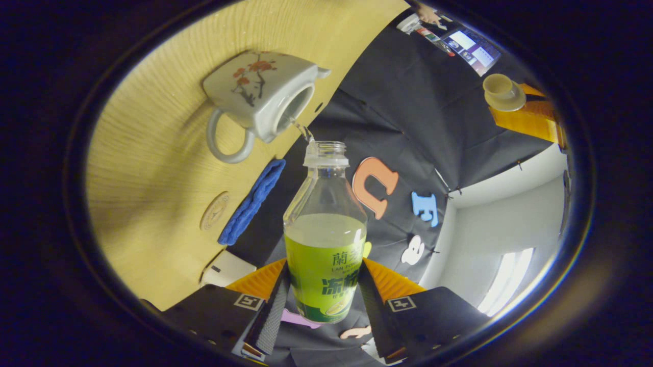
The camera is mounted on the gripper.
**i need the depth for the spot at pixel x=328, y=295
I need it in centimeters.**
10.6

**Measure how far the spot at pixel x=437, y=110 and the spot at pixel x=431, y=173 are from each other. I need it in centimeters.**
65.4

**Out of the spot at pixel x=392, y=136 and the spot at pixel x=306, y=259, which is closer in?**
spot at pixel x=306, y=259

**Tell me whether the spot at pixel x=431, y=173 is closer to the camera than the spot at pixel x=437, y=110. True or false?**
false

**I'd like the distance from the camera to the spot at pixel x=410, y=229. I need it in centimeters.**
101.1

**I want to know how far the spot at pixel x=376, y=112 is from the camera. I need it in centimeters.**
96.1

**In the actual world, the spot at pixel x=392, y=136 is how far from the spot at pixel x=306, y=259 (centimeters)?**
114.6

